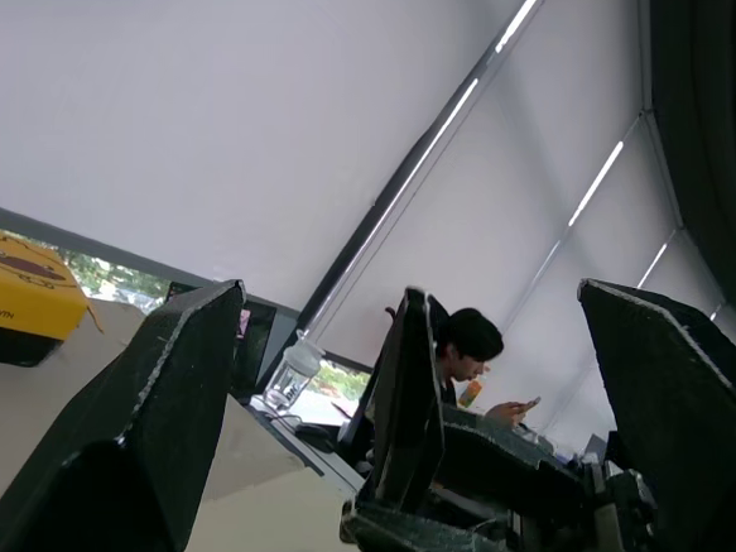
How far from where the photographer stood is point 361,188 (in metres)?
1.38

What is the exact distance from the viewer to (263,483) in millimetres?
554

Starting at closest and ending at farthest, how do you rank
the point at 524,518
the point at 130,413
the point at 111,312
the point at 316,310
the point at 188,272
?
the point at 130,413 < the point at 524,518 < the point at 111,312 < the point at 188,272 < the point at 316,310

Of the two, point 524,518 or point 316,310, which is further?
point 316,310

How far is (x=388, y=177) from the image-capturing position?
4.671 ft

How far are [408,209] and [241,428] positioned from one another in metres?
0.98

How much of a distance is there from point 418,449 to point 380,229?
134.7 centimetres

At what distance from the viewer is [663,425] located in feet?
0.24

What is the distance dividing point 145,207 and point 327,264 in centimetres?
60.6

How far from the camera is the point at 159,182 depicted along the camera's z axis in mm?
945

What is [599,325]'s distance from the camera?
97 mm

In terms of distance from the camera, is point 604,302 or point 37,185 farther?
point 37,185

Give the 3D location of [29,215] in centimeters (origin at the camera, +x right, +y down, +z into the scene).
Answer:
(-52.1, -9.3, 76.3)

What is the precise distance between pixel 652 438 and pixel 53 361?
0.57m

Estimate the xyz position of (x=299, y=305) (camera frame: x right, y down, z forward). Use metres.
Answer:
(-0.199, 0.083, 1.456)

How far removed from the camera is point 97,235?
87.8cm

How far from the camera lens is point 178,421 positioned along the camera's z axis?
71 millimetres

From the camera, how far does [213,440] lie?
3.44 inches

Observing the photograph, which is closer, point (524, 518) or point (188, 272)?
point (524, 518)

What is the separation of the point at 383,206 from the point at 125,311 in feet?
2.79

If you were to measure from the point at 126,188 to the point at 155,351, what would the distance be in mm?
934

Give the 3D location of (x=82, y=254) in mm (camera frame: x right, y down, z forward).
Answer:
(-493, -37, 859)

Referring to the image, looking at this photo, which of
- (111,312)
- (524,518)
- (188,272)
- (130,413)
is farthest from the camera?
(188,272)
